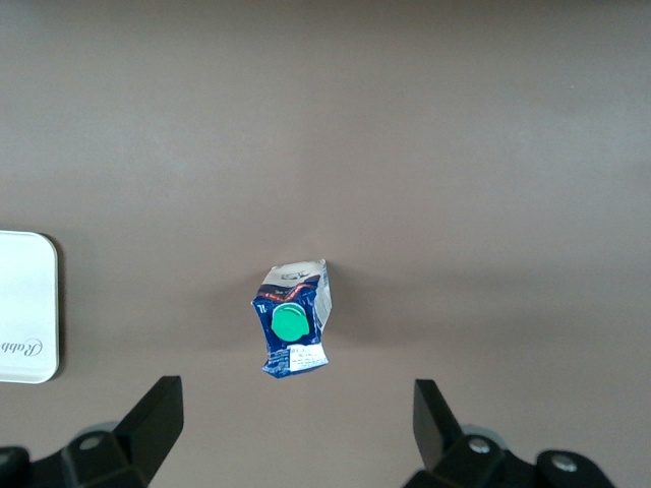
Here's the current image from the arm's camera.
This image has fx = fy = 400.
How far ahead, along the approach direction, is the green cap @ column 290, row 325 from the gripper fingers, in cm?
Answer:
Around 18.5 centimeters
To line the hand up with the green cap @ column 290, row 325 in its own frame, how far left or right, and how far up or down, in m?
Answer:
0.021 meters to the left and 0.034 meters down
